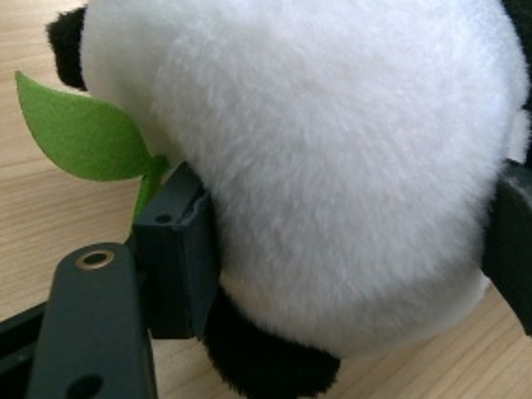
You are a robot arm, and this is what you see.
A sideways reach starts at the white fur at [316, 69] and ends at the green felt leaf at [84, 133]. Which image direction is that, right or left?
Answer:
left
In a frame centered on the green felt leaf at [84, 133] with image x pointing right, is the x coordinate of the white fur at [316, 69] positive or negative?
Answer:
positive
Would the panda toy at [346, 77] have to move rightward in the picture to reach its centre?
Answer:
no
